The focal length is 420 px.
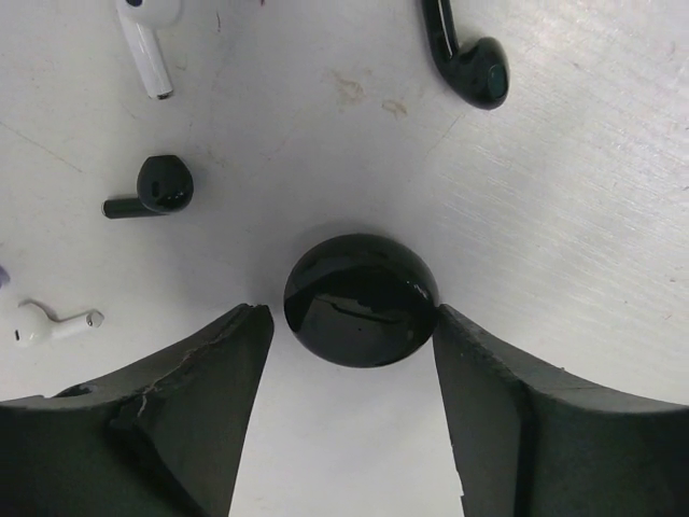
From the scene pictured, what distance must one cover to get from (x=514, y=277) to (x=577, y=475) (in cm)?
9.0

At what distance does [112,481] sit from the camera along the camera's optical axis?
62 millimetres

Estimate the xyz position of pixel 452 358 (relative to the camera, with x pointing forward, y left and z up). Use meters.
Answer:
(0.121, -0.031, -0.027)

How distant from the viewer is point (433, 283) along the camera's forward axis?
0.13m

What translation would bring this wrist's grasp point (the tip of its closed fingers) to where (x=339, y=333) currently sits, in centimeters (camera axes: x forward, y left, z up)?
(-1.2, 0.2, -0.5)

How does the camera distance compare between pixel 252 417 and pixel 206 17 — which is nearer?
pixel 206 17

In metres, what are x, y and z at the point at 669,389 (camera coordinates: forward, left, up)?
(0.169, -0.131, -0.051)

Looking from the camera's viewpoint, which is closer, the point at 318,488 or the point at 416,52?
the point at 416,52

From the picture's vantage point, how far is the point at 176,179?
0.383 ft

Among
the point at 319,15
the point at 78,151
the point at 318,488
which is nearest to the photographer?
the point at 319,15

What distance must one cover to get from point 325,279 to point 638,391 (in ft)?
0.47

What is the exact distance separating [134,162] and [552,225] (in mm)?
126

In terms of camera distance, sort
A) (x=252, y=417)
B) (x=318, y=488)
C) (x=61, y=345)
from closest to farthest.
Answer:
(x=61, y=345), (x=252, y=417), (x=318, y=488)

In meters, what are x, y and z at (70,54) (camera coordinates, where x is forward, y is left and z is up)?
(0.106, 0.069, 0.053)

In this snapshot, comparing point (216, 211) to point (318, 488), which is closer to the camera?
point (216, 211)

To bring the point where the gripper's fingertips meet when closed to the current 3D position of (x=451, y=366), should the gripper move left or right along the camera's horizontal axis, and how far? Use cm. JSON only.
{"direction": "right", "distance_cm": 3.1}

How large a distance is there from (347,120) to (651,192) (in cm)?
8.9

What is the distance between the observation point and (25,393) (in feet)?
0.64

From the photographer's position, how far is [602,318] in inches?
5.85

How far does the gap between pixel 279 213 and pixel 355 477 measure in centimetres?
16.3

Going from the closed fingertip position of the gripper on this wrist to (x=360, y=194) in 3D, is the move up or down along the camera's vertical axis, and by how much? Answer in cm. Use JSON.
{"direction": "up", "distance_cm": 3.8}

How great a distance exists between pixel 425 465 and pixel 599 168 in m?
0.17

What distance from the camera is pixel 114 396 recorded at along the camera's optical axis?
2.67 inches

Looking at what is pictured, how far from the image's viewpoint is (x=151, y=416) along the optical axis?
6.9cm

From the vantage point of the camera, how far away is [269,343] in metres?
0.16

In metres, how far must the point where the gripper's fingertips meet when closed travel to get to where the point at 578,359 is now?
0.09

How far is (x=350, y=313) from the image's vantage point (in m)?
0.13
